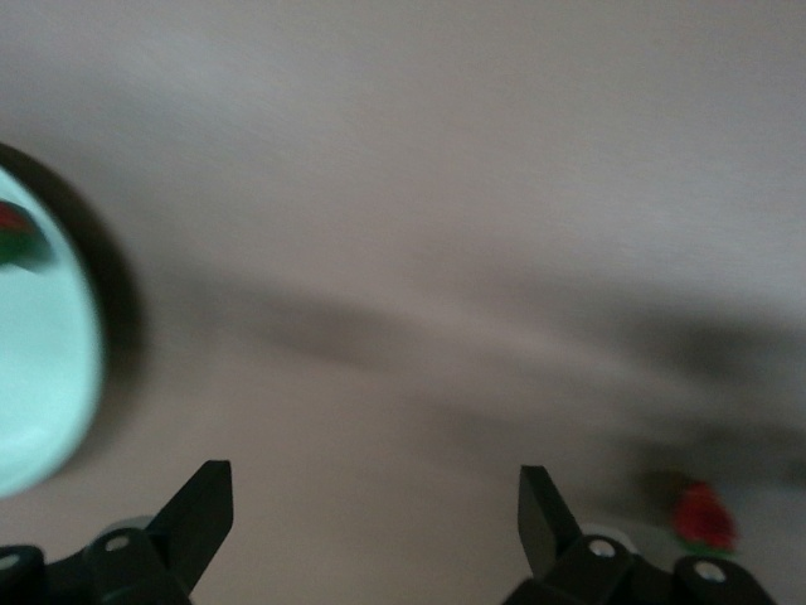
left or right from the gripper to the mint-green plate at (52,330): left
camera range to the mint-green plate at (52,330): 257mm
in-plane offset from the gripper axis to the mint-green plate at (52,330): 178mm left, 42mm up
